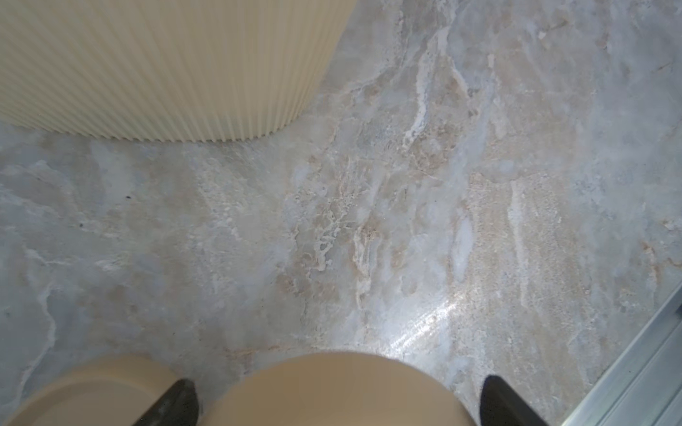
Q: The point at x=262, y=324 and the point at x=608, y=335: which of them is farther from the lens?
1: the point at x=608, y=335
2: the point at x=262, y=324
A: 1
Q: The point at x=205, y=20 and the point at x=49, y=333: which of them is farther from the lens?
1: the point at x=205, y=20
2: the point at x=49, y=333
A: 2
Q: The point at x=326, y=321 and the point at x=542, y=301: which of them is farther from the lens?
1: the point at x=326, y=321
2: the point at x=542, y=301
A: 2
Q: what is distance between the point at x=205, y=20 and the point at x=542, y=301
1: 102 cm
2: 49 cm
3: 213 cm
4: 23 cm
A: 4
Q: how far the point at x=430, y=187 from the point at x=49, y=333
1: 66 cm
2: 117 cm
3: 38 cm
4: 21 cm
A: 4
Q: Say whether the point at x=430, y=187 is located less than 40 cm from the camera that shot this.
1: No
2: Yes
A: 2
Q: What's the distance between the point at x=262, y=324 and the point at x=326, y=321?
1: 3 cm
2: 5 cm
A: 1
